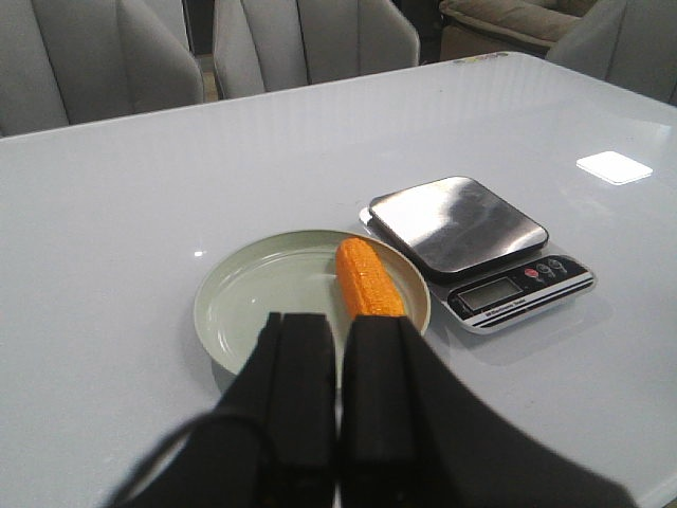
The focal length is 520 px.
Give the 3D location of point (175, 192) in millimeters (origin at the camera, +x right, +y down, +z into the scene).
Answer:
(-202, -47, 638)

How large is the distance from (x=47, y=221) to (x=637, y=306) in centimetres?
61.3

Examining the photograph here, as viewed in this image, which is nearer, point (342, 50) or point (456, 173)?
point (456, 173)

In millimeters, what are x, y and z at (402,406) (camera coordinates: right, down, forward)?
(10, 29, 86)

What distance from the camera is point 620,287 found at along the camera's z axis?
0.493 metres

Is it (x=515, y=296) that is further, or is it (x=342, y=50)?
(x=342, y=50)

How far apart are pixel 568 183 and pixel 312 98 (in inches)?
17.53

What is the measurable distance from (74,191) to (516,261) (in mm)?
521

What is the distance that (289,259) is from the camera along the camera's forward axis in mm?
506

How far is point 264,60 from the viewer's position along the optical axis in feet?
3.794

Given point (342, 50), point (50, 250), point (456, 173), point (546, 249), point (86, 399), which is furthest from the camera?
point (342, 50)

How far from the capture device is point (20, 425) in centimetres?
37.2

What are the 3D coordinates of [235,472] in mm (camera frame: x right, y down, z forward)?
(-13, 31, 66)

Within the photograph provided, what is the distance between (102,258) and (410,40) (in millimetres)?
882

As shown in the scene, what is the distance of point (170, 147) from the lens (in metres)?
0.740

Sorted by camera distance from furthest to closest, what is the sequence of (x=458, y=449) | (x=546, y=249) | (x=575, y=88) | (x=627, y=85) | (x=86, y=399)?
(x=627, y=85), (x=575, y=88), (x=546, y=249), (x=86, y=399), (x=458, y=449)

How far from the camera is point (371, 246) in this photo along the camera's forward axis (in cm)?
49.9

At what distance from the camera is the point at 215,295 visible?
0.453 metres

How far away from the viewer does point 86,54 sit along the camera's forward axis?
3.286 ft

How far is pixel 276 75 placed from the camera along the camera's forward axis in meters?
1.182

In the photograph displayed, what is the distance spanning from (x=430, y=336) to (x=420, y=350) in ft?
1.159

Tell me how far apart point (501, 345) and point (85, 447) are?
322 mm

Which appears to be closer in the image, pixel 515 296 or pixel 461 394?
pixel 461 394
